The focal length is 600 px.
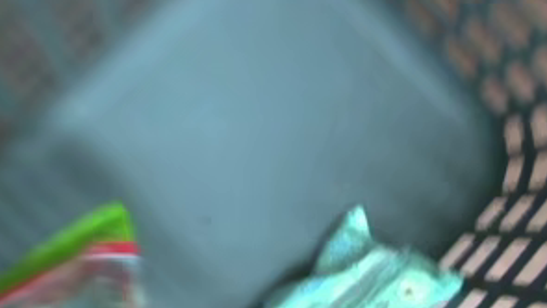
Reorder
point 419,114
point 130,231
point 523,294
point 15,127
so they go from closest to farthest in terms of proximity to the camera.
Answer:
point 523,294 < point 15,127 < point 130,231 < point 419,114

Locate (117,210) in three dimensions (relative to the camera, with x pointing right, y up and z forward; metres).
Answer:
(-0.091, -0.033, 0.345)

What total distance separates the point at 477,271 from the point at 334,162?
10.4 cm

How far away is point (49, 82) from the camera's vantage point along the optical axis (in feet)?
1.036

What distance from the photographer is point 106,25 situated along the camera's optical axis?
31.8cm

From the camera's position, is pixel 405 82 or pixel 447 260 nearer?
pixel 447 260

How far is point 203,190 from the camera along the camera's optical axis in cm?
36.0

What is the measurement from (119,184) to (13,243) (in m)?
0.070

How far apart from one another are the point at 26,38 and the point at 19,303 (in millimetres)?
137

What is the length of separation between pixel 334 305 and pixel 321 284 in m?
0.014

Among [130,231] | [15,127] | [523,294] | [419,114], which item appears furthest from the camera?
[419,114]

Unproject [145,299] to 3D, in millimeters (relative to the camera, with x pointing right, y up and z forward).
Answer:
(-75, -85, 340)

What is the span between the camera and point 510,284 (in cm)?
29.9

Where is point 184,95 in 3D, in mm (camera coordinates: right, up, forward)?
(-54, 35, 367)

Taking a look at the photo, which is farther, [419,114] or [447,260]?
[419,114]

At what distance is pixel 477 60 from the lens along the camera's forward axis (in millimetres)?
367

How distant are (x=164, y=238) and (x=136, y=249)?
0.061ft

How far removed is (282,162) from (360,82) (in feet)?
0.233

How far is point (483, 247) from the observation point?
1.136 ft

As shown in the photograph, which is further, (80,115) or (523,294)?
(80,115)

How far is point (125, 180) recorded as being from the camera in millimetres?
352

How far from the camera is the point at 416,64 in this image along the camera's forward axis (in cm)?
39.6

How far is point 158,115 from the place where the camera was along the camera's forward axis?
0.362 m
